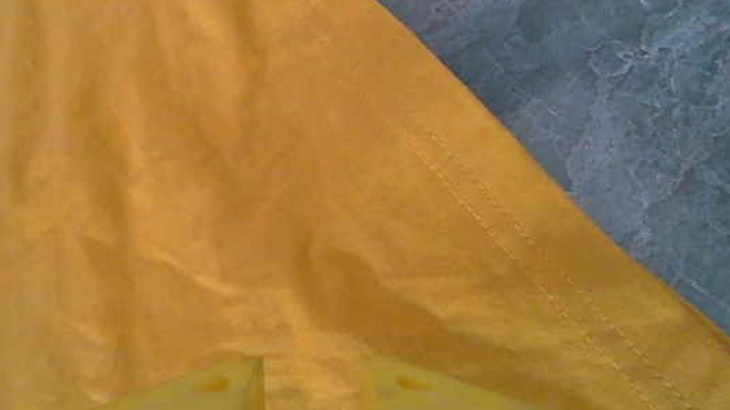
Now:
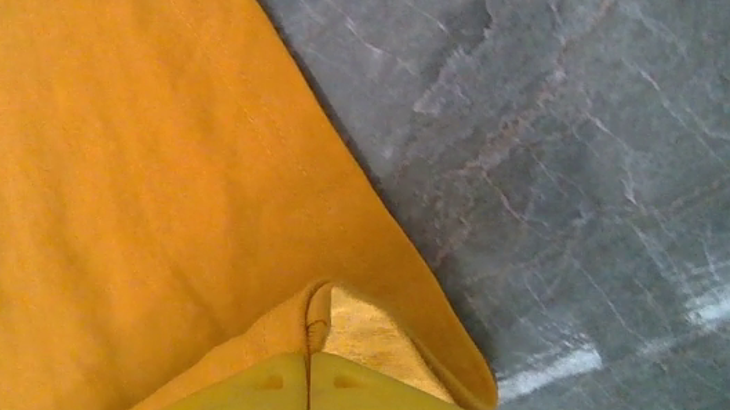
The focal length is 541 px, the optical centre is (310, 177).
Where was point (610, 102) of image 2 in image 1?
[704, 264]
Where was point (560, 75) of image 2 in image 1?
[647, 235]
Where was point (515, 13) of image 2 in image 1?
[595, 177]
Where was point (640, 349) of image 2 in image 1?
out of view
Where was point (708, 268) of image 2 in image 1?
out of view
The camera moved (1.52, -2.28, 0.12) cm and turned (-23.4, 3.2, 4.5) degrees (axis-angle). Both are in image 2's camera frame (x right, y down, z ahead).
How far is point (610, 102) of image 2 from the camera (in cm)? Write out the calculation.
Match in image 1: (704, 264)
Lens distortion: small
With the camera's turn undone = (704, 264) rotated by (23.4, -3.2, -4.5) degrees = (667, 10)
Parallax in y = 10 − 102 = -92 px
Pixels from centre = 10 − 177 = -167 px
Depth = (focal length × move down − pixels from centre × move ahead) / parallax = (541 × (-2.28) − (-167) × 0.12) / (-92) = (-1233.48 − (-20.04)) / (-92) = -1213.44 / (-92) = 13.2 cm
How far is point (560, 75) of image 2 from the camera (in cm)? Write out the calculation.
Match in image 1: (647, 235)
Lens distortion: small
With the camera's turn undone = (647, 235) rotated by (23.4, -3.2, -4.5) degrees = (617, -16)
Parallax in y = -16 − 75 = -91 px
Pixels from centre = -16 − 177 = -193 px
Depth = (focal length × move down − pixels from centre × move ahead) / parallax = (541 × (-2.28) − (-193) × 0.12) / (-91) = (-1233.48 − (-23.16)) / (-91) = -1210.32 / (-91) = 13.3 cm
